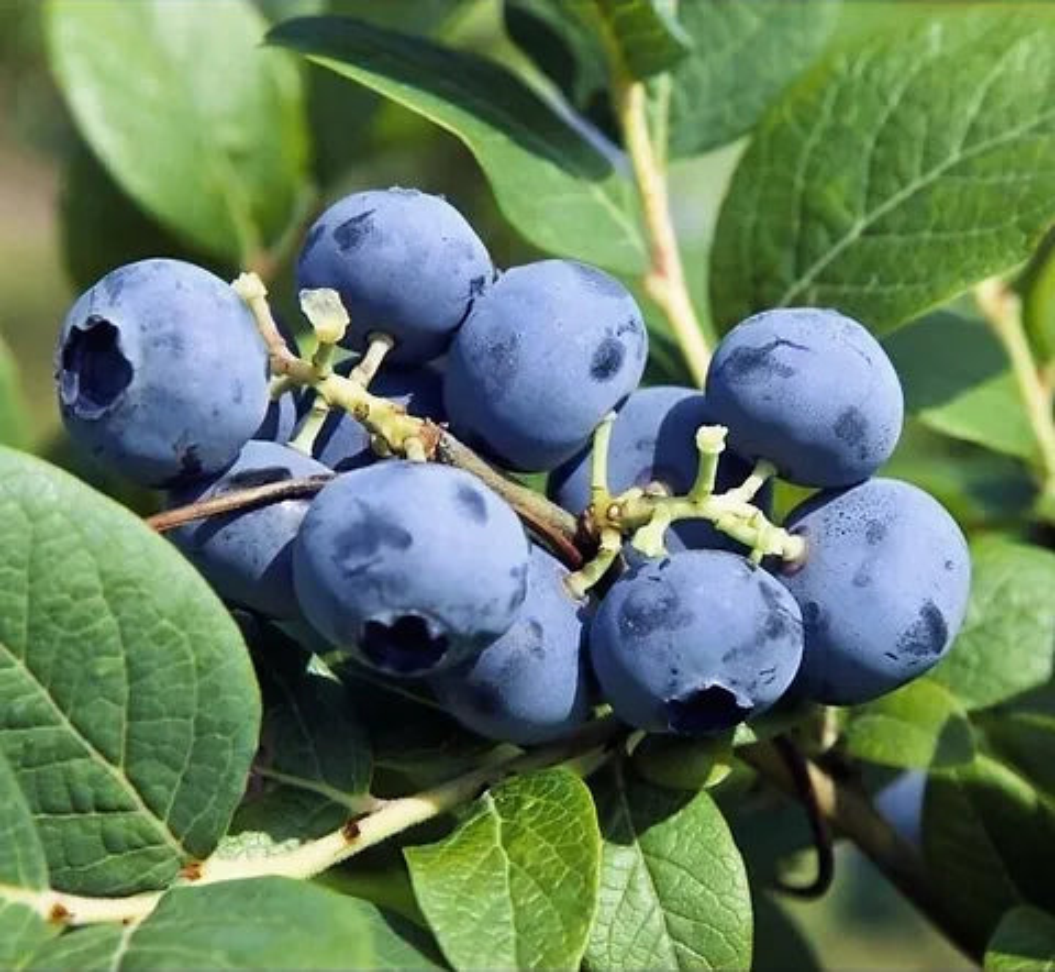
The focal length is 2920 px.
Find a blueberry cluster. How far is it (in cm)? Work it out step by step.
Pixel: (552, 414)
Edges: (58, 355), (961, 599)
Size in the image = √((961 − 58)² + (599 − 355)²) = 935 px
Actual size ≈ 6.3 cm
Depth = focal length × actual size / size in the image = 2920 × 6.3 / 935 = 19.7 cm
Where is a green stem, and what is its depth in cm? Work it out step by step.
Pixel: (658, 223)
Edges: (620, 64), (697, 383)
Size in the image = √((697 − 620)² + (383 − 64)²) = 328 px
Actual size ≈ 2.8 cm
Depth = focal length × actual size / size in the image = 2920 × 2.8 / 328 = 24.9 cm
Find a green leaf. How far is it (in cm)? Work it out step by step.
Pixel: (493, 133)
Edges: (304, 18), (642, 243)
Size in the image = √((642 − 304)² + (243 − 18)²) = 406 px
Actual size ≈ 3.3 cm
Depth = focal length × actual size / size in the image = 2920 × 3.3 / 406 = 23.7 cm
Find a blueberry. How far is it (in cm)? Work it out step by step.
Pixel: (409, 566)
Edges: (295, 553), (526, 579)
Size in the image = √((526 − 295)² + (579 − 553)²) = 232 px
Actual size ≈ 1.5 cm
Depth = focal length × actual size / size in the image = 2920 × 1.5 / 232 = 18.9 cm
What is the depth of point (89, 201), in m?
0.301
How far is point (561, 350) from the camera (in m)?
0.197
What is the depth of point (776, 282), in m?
0.241
